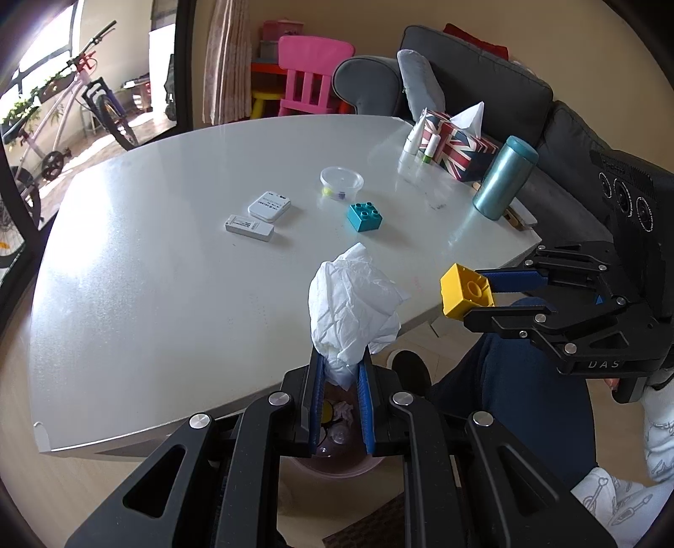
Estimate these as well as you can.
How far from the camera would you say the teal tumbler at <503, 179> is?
35.1 centimetres from the camera.
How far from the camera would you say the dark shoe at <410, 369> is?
65.7 centimetres from the camera.
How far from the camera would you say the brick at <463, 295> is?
14.7 centimetres from the camera.
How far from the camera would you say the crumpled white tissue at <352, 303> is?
10.6 centimetres from the camera.
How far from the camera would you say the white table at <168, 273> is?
22.9 centimetres from the camera.
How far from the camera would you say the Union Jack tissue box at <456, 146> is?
43.8 centimetres from the camera.
